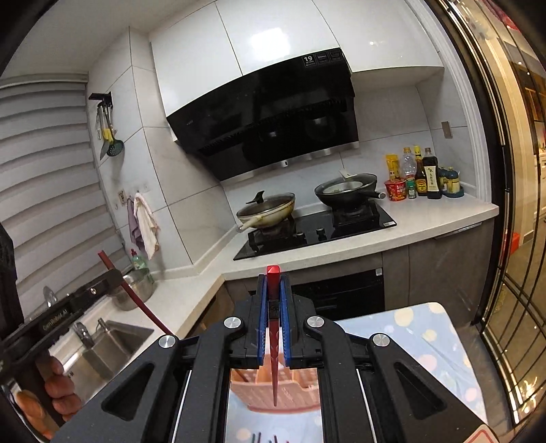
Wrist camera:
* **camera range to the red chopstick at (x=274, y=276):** 11.1cm
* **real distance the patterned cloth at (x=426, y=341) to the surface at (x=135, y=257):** 127.2cm
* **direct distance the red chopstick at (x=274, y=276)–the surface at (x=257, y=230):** 100.4cm
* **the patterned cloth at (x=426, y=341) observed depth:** 33.2cm
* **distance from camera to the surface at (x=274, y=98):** 81.0cm
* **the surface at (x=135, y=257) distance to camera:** 96.7cm
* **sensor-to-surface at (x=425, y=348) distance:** 31.9cm
